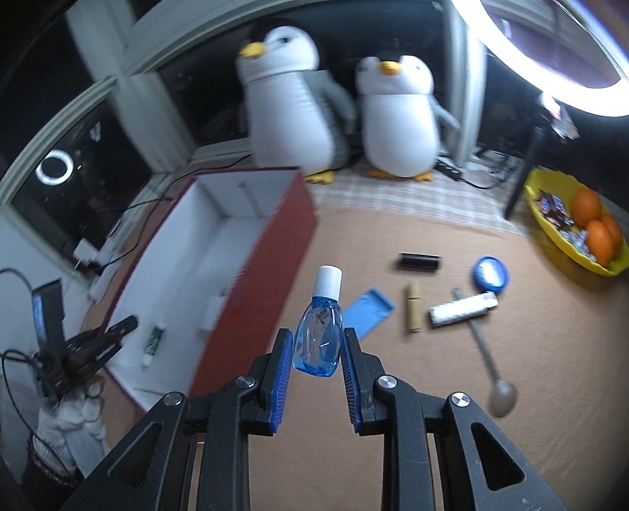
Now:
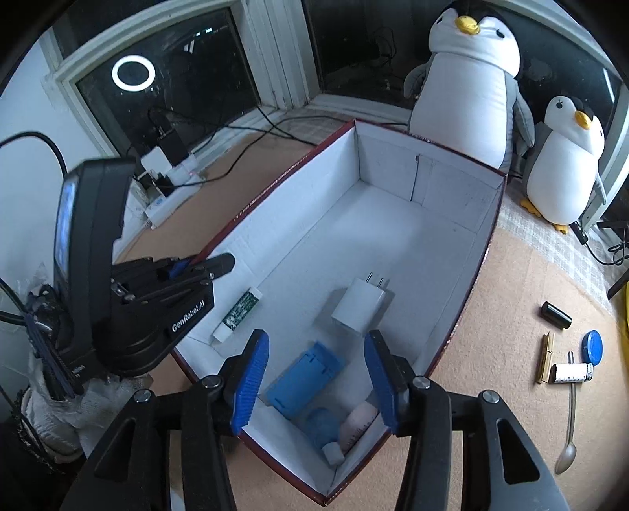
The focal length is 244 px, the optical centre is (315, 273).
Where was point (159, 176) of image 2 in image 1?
[89, 262]
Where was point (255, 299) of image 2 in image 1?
[162, 328]
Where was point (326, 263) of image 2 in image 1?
[202, 289]
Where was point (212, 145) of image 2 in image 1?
[124, 223]
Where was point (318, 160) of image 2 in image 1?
[173, 218]
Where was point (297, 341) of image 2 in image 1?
[192, 350]
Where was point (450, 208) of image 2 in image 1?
hidden
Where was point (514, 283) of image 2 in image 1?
[360, 248]
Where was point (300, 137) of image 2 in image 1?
hidden
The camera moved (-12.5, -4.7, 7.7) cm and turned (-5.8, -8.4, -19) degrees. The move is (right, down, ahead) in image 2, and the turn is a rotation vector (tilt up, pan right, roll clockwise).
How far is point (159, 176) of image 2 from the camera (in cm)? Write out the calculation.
In image 1: (89, 262)
Lens distortion: too large to triangulate
Depth ≈ 34.6 cm
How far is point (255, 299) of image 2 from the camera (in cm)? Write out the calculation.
In image 1: (162, 328)
Lens distortion: too large to triangulate
Depth ≈ 25.9 cm
